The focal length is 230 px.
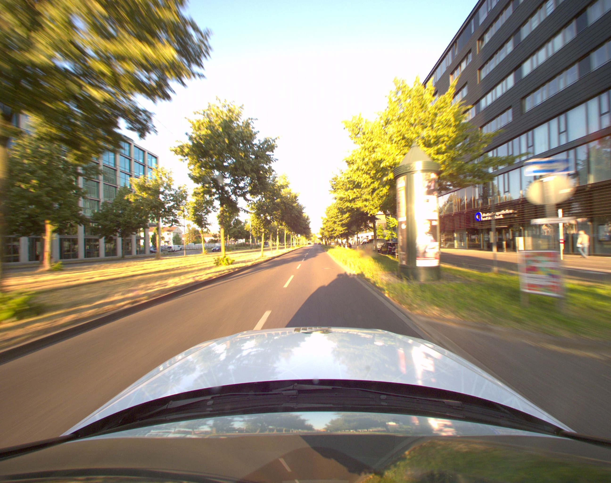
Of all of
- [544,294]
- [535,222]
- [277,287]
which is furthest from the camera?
[535,222]

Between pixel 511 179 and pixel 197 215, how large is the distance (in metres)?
37.5

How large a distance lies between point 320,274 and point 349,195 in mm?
5811

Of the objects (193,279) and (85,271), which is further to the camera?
(85,271)

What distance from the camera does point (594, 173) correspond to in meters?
16.0

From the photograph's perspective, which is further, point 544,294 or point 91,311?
point 544,294

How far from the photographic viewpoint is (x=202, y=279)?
885 cm

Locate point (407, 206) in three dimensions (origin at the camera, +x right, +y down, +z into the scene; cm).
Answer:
(372, -128, 868)

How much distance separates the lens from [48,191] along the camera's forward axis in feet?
46.1

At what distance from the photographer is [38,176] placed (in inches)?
544

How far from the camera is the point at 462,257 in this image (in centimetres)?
1845

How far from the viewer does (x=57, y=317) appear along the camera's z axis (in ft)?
13.7

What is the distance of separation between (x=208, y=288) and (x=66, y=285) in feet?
19.0

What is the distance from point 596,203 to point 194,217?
133 feet

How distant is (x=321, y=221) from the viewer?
42.9 meters

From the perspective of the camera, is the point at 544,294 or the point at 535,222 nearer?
the point at 544,294

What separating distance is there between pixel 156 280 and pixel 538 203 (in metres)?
28.5

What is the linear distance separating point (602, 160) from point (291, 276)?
22.4m

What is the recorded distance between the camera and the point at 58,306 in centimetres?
485

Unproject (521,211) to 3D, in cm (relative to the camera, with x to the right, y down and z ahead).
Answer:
(1954, -264, 2113)

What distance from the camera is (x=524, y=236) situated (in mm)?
21168

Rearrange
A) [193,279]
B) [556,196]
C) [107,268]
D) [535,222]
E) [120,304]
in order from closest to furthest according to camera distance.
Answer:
[120,304] < [193,279] < [107,268] < [556,196] < [535,222]

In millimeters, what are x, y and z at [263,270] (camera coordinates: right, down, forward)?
(-2625, 1724, 13031)
